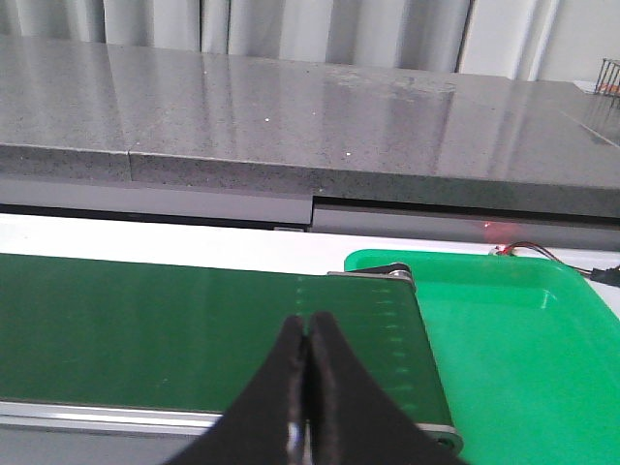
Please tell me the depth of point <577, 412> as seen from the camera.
39.5 cm
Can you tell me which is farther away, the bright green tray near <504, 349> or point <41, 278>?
the bright green tray near <504, 349>
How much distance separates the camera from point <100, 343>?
33.3 cm
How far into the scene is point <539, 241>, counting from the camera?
63.1 cm
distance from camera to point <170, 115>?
68.8 cm
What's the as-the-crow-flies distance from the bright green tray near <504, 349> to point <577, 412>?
7.9 cm
